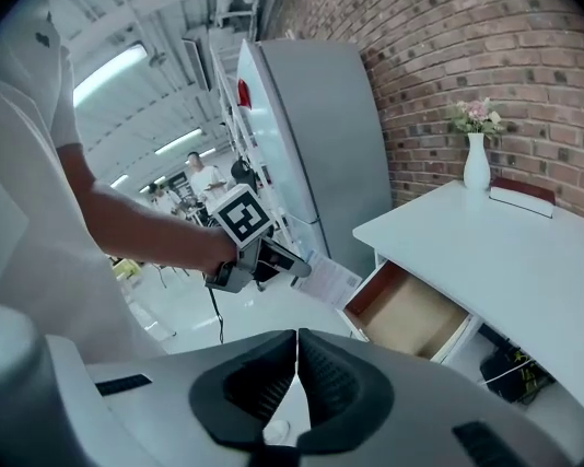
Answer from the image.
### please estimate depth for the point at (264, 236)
Maybe 25.3 cm.

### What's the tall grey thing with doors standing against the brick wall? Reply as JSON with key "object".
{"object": "refrigerator"}

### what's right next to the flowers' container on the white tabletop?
a dark red and white book-like object

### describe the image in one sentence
A wrist-camera view past black gripper fingers shows a person in white with a marker cube at their wrist, near a fridge and a white table with an open drawer, with a brick wall behind.

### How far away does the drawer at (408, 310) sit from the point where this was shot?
Its depth is about 42.5 cm.

